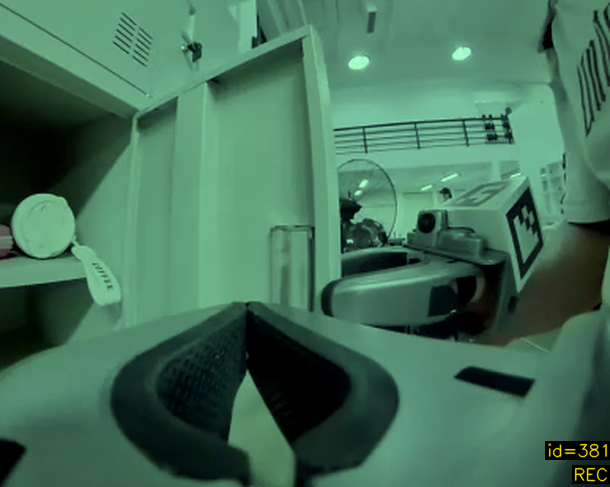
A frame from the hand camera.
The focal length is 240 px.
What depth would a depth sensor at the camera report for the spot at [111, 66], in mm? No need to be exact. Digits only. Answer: 167
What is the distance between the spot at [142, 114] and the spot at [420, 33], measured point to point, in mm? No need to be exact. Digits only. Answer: 6483
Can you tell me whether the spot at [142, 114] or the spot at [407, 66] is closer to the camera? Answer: spot at [142, 114]
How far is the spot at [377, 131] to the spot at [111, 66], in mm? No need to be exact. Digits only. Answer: 7150
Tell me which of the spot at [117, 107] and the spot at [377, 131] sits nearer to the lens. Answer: spot at [117, 107]
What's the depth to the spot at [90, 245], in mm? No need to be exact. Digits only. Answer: 272
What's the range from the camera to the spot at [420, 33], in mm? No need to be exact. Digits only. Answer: 4003
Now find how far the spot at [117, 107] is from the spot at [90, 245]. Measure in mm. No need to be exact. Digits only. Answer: 212
